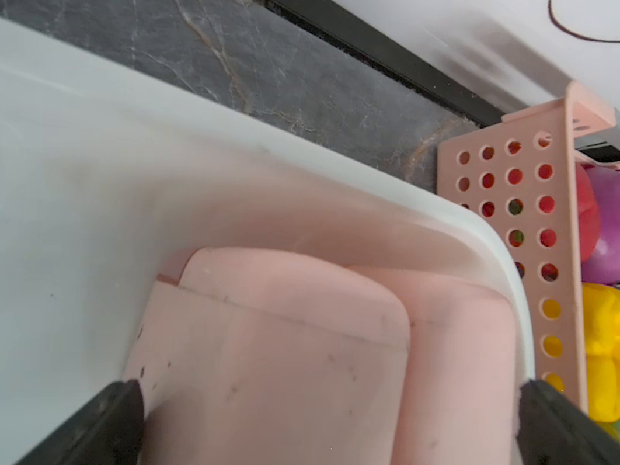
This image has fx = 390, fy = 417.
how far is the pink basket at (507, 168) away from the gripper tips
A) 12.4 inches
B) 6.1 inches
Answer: B)
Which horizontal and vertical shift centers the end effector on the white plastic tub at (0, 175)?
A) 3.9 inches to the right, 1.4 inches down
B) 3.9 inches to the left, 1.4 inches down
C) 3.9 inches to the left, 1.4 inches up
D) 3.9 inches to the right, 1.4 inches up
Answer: C)
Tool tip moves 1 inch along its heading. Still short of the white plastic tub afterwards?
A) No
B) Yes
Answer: B)
